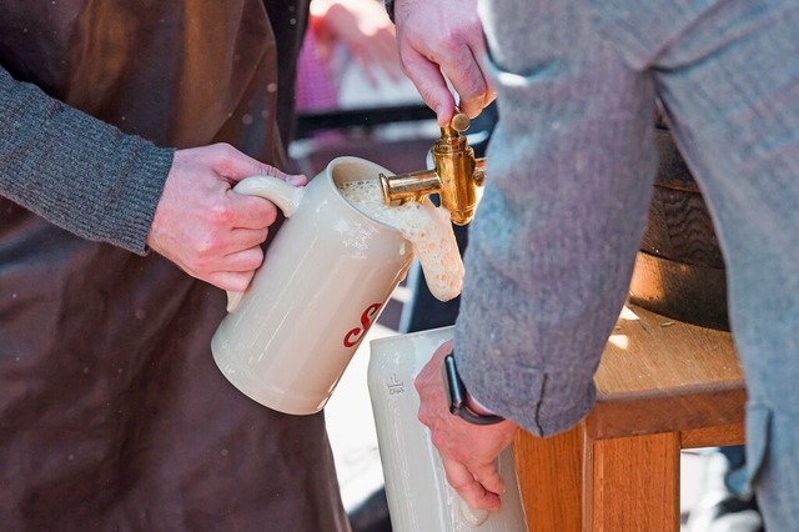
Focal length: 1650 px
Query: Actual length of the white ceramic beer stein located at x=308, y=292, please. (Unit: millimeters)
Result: 182mm
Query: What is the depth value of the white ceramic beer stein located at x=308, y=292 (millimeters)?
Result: 1127mm
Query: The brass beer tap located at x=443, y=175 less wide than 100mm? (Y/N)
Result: Y
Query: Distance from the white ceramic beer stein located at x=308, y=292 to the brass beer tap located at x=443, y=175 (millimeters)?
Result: 122mm
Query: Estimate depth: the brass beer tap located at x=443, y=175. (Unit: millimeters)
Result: 1115mm
